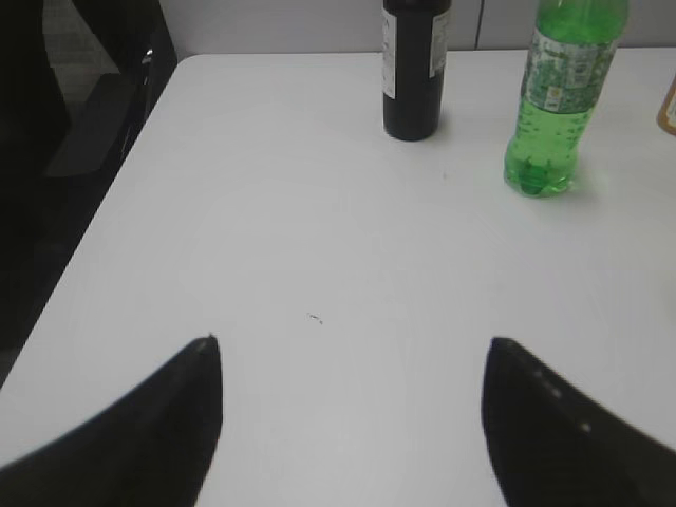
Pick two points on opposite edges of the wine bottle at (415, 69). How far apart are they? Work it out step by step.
Physical span ~ 5.6 cm
Edges: (383, 69), (444, 70)
Span in the image = sqrt((444 - 383)**2 + (70 - 69)**2) = 61 px
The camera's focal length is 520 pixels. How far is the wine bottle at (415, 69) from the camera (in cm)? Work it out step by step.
Distance from the camera = focal length * physical span / span in the image = 520 * 5.6 / 61 = 47.7 cm
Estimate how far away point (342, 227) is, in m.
0.446
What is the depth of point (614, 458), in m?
0.072
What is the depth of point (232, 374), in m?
0.354
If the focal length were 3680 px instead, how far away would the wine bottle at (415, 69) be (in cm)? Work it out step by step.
Distance from the camera = focal length * physical span / span in the image = 3680 * 5.6 / 61 = 337.8 cm
